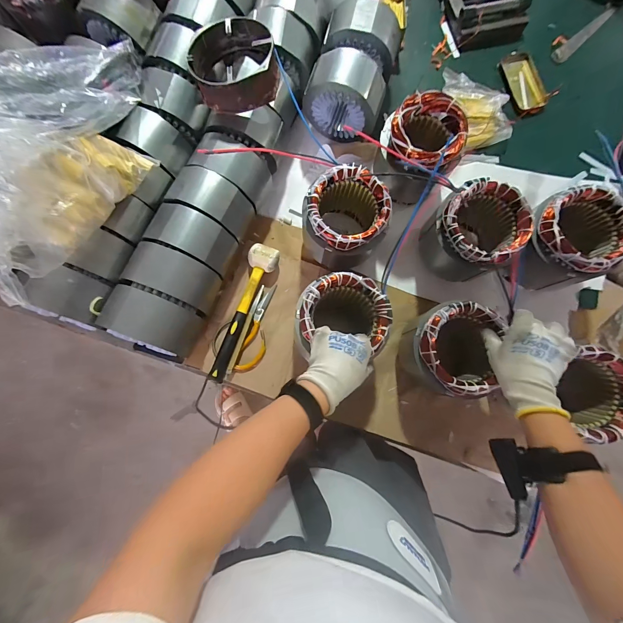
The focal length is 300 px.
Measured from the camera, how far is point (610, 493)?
303mm

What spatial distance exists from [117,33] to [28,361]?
1.545m

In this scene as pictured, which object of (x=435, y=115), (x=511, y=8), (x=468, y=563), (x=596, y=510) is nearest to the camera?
(x=596, y=510)

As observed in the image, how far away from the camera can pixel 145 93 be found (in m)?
0.541

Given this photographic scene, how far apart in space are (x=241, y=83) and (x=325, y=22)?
0.265m

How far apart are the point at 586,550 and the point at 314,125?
0.787 meters

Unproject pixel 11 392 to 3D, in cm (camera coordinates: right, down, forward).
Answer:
(-140.2, 38.0, 138.7)

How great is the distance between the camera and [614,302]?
1046 mm

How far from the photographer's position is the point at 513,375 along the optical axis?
0.395 m

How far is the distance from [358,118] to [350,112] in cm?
2.1

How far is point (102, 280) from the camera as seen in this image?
20.02 inches

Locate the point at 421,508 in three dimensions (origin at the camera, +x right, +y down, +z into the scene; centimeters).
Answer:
(18.6, 33.3, 50.2)

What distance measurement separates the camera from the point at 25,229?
379 millimetres

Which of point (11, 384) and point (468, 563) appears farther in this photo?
point (11, 384)

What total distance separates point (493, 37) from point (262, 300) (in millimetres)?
826

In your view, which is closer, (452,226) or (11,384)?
(452,226)

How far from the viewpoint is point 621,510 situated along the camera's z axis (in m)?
0.293

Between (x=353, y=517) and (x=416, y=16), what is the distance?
3.379 ft

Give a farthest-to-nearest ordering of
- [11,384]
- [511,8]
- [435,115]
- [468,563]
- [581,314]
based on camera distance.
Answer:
[11,384]
[468,563]
[511,8]
[581,314]
[435,115]

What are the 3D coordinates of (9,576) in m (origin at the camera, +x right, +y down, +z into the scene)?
(-1.322, 1.160, 1.301)

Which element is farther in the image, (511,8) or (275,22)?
(511,8)

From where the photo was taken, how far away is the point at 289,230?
0.666 meters

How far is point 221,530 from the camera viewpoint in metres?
0.243
